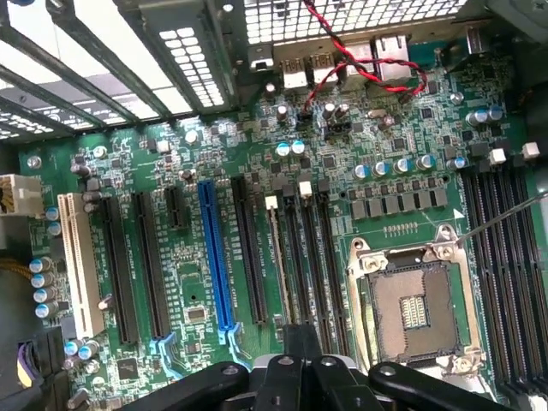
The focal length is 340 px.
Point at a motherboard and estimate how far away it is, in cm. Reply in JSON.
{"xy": [216, 231], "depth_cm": 20.2}
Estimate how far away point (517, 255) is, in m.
0.209
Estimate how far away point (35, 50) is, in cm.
11.9
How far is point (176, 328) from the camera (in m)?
0.211
